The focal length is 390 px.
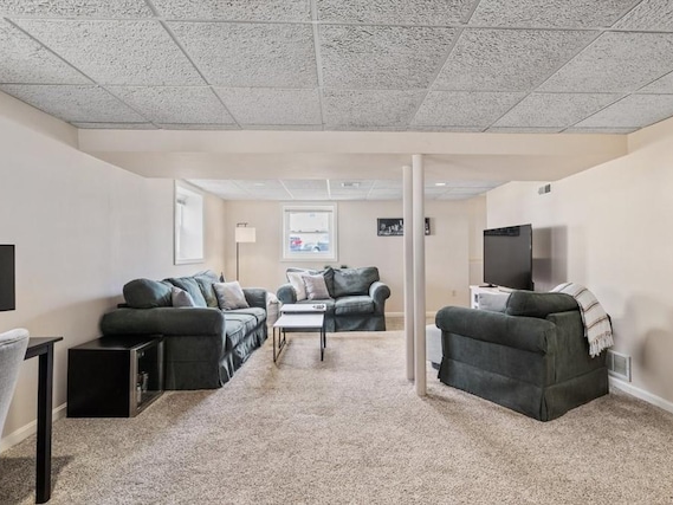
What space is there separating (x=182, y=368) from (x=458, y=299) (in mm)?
5103

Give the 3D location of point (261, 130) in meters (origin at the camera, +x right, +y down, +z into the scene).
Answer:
(-0.59, -0.96, 3.07)

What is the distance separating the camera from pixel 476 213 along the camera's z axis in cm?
706

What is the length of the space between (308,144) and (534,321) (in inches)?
83.6

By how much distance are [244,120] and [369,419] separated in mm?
2319

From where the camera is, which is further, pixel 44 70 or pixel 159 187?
pixel 159 187

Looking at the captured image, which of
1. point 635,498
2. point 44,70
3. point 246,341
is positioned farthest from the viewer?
point 246,341

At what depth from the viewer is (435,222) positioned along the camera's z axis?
7.02m

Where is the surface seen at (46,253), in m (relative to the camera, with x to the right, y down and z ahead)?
(-1.98, 0.01, 2.70)

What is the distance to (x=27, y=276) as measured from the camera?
2.55m

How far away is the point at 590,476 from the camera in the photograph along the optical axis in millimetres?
1940

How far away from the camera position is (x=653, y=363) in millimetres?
2860

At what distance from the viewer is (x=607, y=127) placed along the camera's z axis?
2.90m

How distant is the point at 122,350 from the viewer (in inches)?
112

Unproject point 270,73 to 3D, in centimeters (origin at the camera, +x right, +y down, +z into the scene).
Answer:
(-36, -97, 211)

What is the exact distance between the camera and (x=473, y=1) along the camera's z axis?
1.48 m

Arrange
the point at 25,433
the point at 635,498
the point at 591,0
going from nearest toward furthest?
1. the point at 591,0
2. the point at 635,498
3. the point at 25,433

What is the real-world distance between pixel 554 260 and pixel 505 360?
1907 millimetres

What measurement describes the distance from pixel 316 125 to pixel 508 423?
2.52 metres

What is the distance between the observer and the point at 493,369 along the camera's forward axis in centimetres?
289

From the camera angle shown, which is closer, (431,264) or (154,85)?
(154,85)

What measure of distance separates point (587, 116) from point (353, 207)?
15.0ft

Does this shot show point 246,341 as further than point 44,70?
Yes
